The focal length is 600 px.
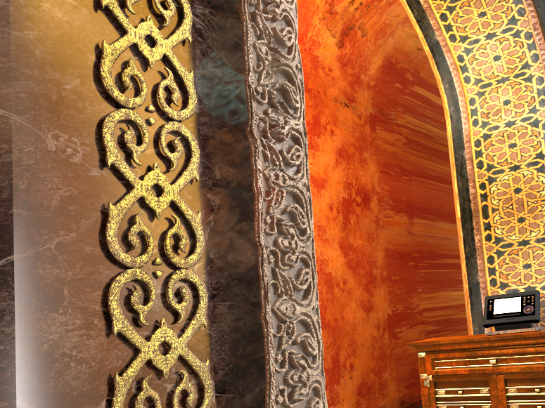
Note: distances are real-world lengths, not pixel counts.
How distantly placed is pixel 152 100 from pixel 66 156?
0.26 meters

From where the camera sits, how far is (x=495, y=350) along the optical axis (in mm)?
4335

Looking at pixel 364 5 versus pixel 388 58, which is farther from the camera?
pixel 388 58

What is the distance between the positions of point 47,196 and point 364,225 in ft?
22.0

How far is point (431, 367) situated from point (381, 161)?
13.6ft

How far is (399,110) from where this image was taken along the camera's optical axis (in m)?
8.94

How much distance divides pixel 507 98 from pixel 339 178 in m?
2.88

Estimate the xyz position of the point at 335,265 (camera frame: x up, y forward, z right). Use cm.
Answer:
(-73, 712, 77)

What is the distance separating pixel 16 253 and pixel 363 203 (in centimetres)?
685

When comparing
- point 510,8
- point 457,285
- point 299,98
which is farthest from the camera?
point 457,285

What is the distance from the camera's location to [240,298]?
1.51 meters

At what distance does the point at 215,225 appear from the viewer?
1503 millimetres

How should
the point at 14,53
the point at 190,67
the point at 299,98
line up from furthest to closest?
the point at 299,98
the point at 190,67
the point at 14,53

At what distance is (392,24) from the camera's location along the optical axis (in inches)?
315

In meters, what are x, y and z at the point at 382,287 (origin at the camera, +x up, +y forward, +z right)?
(-1.11, 7.79, 1.47)

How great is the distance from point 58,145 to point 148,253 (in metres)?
0.27

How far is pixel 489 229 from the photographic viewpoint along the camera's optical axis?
4.92m

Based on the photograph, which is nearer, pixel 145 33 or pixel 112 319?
pixel 112 319

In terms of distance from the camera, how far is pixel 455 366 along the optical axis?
455 centimetres

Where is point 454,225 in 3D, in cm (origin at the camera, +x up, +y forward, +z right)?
(-36, 975, 306)

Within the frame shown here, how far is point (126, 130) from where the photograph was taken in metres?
1.37

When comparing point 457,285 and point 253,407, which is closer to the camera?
point 253,407

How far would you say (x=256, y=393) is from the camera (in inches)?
58.6
